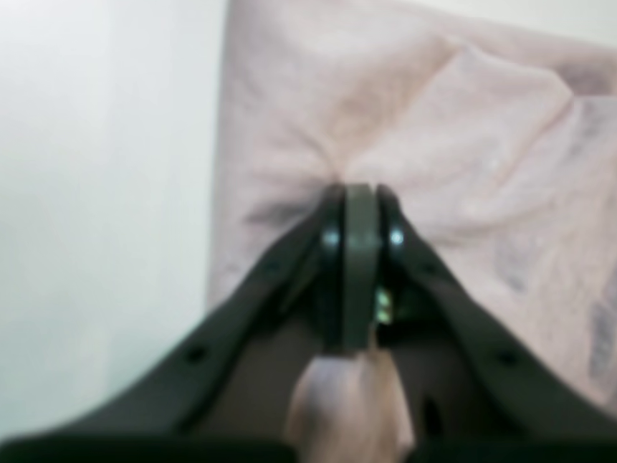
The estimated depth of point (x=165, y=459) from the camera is 4.0 cm.
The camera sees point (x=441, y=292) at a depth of 7.7 cm.
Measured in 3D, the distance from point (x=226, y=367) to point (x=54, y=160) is 7.7 cm.
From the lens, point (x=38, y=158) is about 10.4 cm away.
